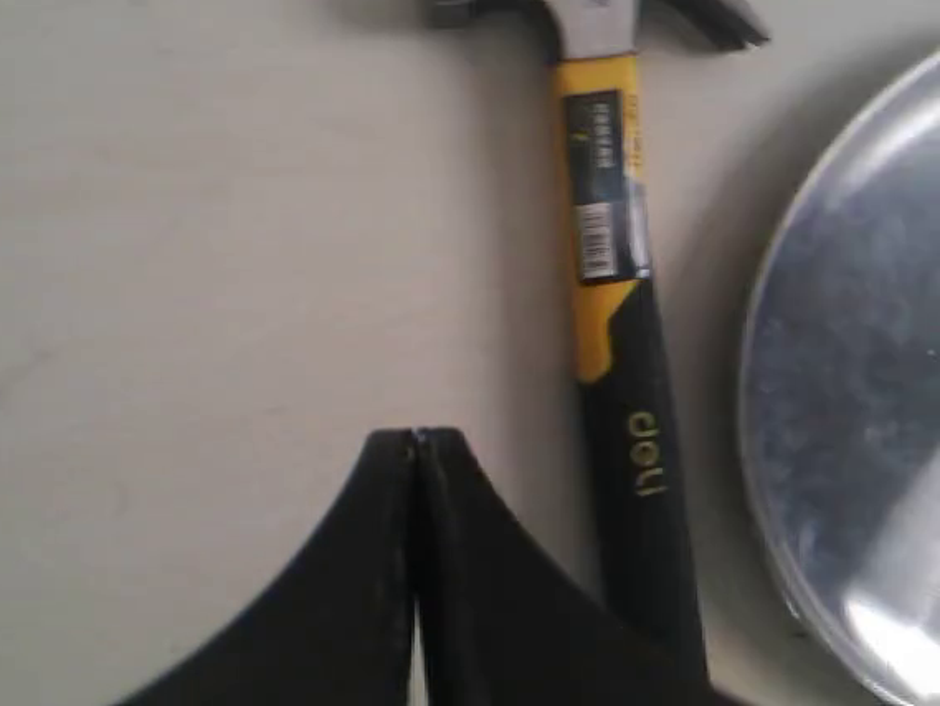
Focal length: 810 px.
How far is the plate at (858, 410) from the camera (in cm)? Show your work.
Actual size ≈ 18.0 cm
Edges: (838, 134), (838, 657)
Apparent size = 657 - 134 = 523 px
Distance from the camera = focal length * actual size / apparent size = 810 * 18.0 / 523 = 27.9 cm
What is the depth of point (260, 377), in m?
0.27
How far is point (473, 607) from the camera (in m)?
0.07
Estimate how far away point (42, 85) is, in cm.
26.0
